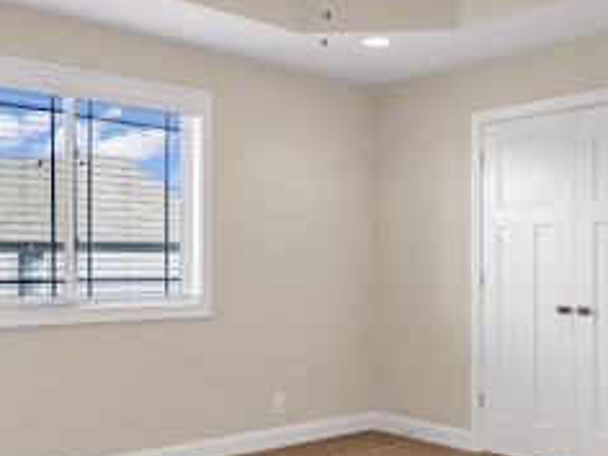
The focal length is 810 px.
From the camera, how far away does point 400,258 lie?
5602mm

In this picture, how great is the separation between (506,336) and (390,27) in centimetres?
199

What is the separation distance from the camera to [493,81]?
200 inches

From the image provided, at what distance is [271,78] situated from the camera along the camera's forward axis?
519cm

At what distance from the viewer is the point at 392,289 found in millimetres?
5648

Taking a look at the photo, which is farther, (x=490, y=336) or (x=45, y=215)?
(x=490, y=336)

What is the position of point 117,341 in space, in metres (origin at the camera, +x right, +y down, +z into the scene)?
(-1.03, 0.63, 4.40)

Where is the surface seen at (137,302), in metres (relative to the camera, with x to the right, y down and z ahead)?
(-0.94, 0.43, 4.53)

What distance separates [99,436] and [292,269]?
5.42 ft

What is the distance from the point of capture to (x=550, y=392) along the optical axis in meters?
4.72

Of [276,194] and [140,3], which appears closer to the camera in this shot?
[140,3]

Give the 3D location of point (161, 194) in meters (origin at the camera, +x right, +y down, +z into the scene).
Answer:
(-0.84, -0.19, 4.73)

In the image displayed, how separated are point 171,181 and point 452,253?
1882mm

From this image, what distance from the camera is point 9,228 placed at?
4.07m

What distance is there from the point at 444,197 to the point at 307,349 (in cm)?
135

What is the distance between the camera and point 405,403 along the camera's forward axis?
218 inches

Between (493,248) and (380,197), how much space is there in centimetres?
102

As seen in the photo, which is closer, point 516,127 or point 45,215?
point 45,215

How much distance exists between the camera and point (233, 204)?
494cm

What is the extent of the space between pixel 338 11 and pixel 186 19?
2.78 feet

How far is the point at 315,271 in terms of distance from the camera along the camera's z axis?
17.7 ft
